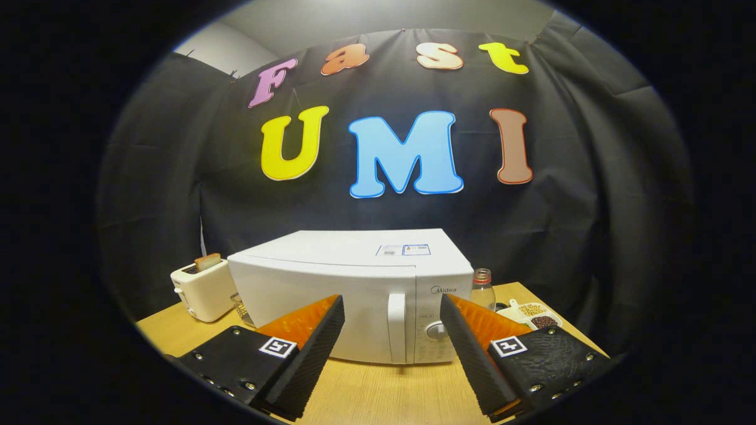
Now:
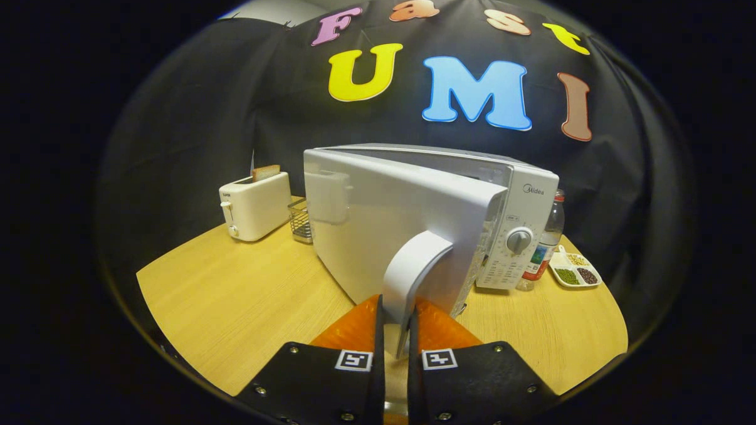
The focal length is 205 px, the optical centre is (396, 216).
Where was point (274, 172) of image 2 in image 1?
[216, 261]
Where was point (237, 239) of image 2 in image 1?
[196, 318]
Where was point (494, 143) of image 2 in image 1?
[426, 210]
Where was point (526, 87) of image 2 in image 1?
[455, 139]
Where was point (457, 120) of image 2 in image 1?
[385, 193]
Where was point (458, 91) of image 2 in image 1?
[384, 159]
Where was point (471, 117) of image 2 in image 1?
[399, 188]
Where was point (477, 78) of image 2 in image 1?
[403, 140]
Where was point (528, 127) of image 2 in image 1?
[459, 187]
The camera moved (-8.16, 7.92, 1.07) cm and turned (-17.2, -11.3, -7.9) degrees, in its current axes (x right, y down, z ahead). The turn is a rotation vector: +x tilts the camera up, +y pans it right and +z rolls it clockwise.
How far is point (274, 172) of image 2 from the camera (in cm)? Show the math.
Same point in image 1: (216, 261)
Lens distortion: too large to triangulate
Estimated depth ≈ 49.7 cm
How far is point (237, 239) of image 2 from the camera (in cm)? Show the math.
Same point in image 1: (196, 318)
Lens distortion: too large to triangulate
Estimated depth ≈ 42.5 cm
